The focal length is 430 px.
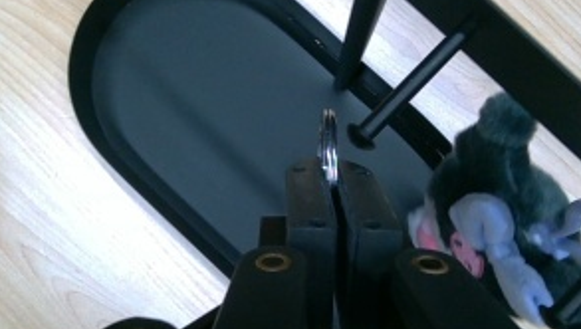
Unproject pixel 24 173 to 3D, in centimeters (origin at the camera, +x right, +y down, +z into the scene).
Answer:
(-18.5, 0.6, 29.8)

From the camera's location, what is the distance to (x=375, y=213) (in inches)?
3.31

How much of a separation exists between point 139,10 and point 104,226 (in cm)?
15.1

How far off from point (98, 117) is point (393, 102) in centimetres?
24.2

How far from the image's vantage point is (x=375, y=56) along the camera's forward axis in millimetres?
298

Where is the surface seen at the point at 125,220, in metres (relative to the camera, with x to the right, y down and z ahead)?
(-0.113, 0.039, 0.293)

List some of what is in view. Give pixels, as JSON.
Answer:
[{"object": "thin metal key ring", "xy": [328, 145]}]

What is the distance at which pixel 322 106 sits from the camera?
0.29m

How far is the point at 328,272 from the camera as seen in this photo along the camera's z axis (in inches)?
3.13

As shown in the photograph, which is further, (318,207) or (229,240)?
(229,240)

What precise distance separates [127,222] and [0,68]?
0.14 metres

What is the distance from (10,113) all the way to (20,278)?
0.377ft

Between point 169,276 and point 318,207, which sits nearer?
point 318,207

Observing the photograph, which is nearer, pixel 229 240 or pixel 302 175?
pixel 302 175

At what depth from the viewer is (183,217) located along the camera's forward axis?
0.29 metres

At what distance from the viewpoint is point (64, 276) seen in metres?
0.29

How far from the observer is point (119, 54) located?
0.30 metres

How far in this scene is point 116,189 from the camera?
295mm
